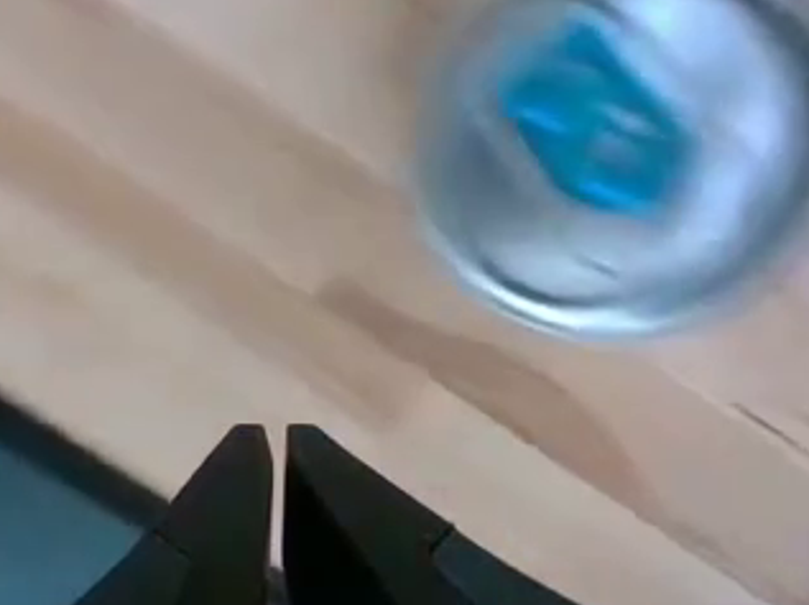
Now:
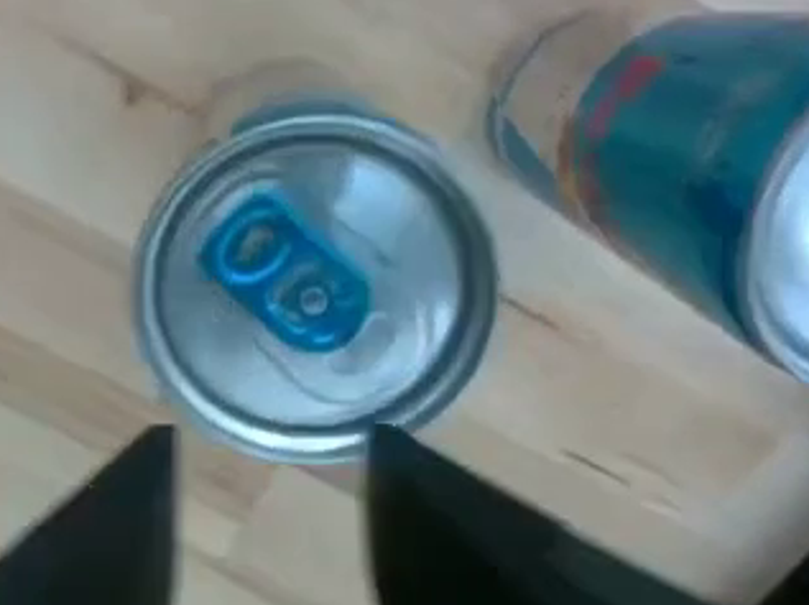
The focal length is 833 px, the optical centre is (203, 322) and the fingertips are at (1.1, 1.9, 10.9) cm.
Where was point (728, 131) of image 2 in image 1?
out of view
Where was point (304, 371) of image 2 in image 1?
[578, 230]
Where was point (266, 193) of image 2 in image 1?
[593, 25]
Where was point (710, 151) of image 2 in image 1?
out of view
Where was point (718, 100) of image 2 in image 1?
out of view
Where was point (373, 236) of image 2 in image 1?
[704, 88]
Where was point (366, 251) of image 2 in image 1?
[690, 105]
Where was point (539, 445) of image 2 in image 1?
[711, 395]
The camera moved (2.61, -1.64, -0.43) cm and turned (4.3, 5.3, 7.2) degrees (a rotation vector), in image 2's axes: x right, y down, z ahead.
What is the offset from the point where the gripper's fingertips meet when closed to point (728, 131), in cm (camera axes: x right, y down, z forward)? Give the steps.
Match in image 1: out of view, so can't triangulate
Depth by eye ≈ 12.1 cm
Right of the camera = (x - centre x) × depth / focal length = (728 - 203) × 12.1 / 833 = 7.6 cm
Down from the camera = (y - centre y) × depth / focal length = (131 - 322) × 12.1 / 833 = -2.8 cm
From the fingertips = (right, down, depth) - fingertips = (7.6, -2.8, 12.1) - (1.1, 1.9, 10.9) = (6.5, -4.7, 1.2) cm
If I closed now, would that point be between the fingertips? no
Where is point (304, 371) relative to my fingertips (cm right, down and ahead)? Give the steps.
Match in image 1: (578, 230)
Lens distortion: small
With the camera's turn undone = (578, 230) rotated by (-4.3, -5.3, -7.2) degrees = (477, 255)
Disparity in x = 477 - 304 = 173 px
Pixels from centre = 477 - 203 = 274 px
Depth = (focal length × move right - pixels from centre × move ahead) / disparity = (833 × 2.61 - 274 × (-0.43)) / 173 = (2174.13 - (-117.82)) / 173 = 2291.95 / 173 = 13.2 cm
Right of the camera = (x - centre x) × depth / focal length = (304 - 203) × 13.2 / 833 = 1.6 cm
Down from the camera = (y - centre y) × depth / focal length = (371 - 322) × 13.2 / 833 = 0.8 cm
From the fingertips = (right, down, depth) - fingertips = (1.6, 0.8, 13.2) - (1.1, 1.9, 10.9) = (0.5, -1.1, 2.3) cm
If I closed now, would that point be between the fingertips? no
